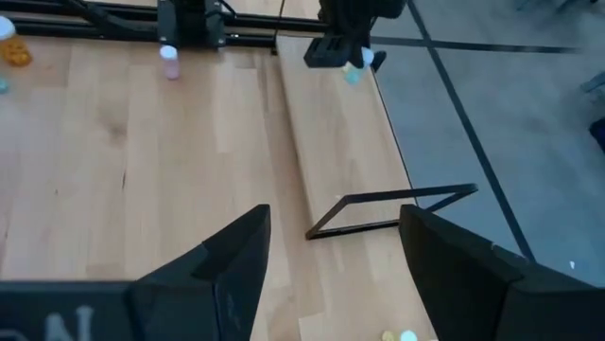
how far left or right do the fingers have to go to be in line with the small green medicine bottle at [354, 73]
right: 75 millimeters
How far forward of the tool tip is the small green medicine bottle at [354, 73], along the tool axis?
approximately 433 millimeters
